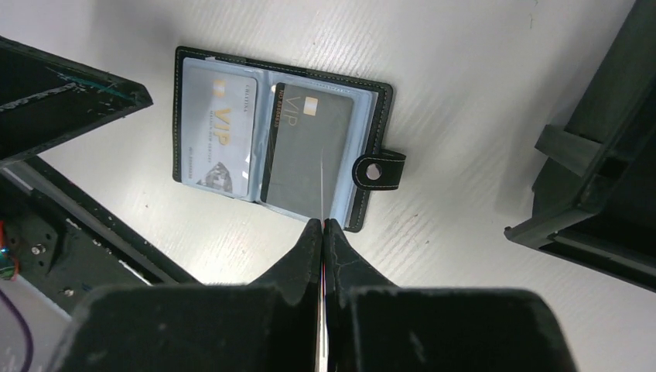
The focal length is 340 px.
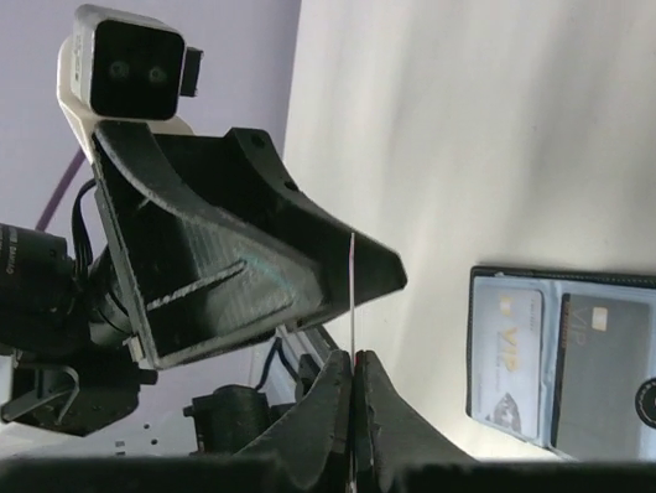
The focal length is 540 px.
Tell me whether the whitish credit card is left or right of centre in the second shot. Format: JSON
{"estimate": "right"}

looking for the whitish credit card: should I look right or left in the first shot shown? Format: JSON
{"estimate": "left"}

